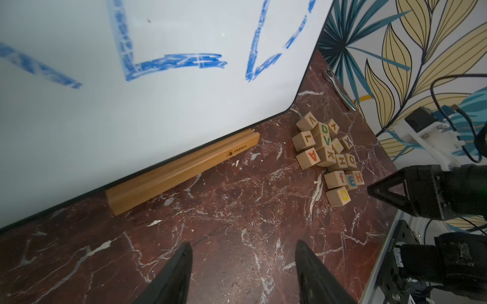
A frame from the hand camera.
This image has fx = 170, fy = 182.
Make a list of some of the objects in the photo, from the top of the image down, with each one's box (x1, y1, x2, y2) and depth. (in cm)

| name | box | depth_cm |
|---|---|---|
| whiteboard | [0, 0, 332, 227] | 11.5 |
| wooden letter block | [296, 112, 318, 131] | 37.4 |
| wooden letter block | [326, 119, 340, 137] | 40.8 |
| wooden letter block | [311, 122, 330, 137] | 38.6 |
| wooden letter block | [292, 131, 316, 151] | 34.7 |
| wooden letter block | [340, 135, 353, 149] | 41.4 |
| wooden letter block | [314, 135, 333, 150] | 37.1 |
| wooden letter block | [331, 138, 344, 154] | 38.9 |
| wooden letter block | [296, 147, 321, 169] | 33.6 |
| wooden letter block | [316, 147, 336, 167] | 36.0 |
| wooden letter block | [344, 153, 357, 170] | 39.3 |
| wooden letter block | [328, 154, 348, 171] | 37.3 |
| wooden letter block | [324, 170, 347, 189] | 35.3 |
| wooden letter block | [351, 171, 365, 185] | 38.4 |
| wooden letter block | [345, 174, 358, 191] | 36.5 |
| wooden letter block | [325, 186, 351, 207] | 33.8 |

